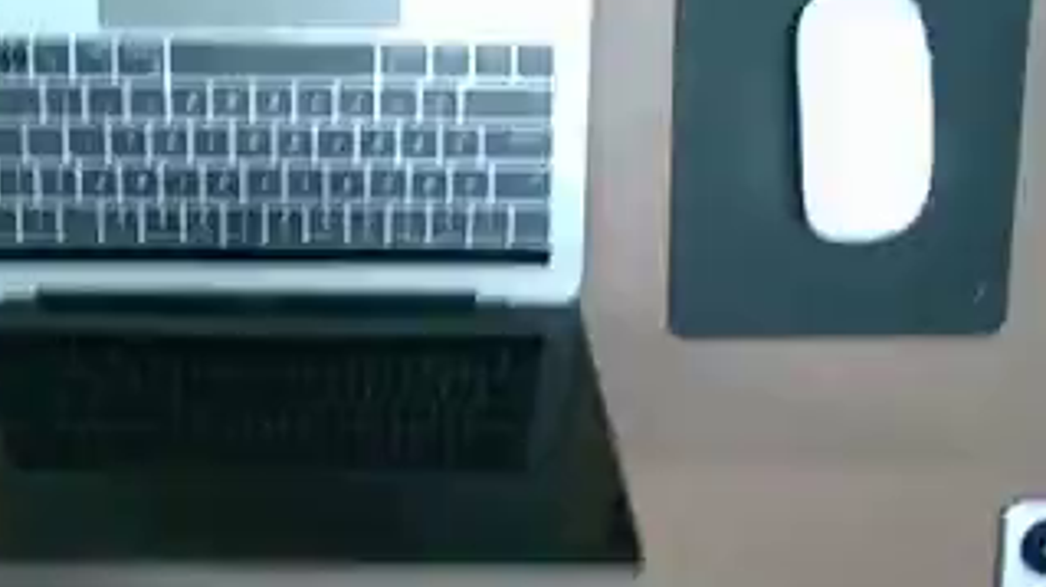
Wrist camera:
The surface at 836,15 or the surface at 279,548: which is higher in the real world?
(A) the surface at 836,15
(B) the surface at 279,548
(B) the surface at 279,548

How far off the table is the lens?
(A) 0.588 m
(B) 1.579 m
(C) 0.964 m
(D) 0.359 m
(A) 0.588 m

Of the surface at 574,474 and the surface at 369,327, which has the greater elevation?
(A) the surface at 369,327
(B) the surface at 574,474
(B) the surface at 574,474

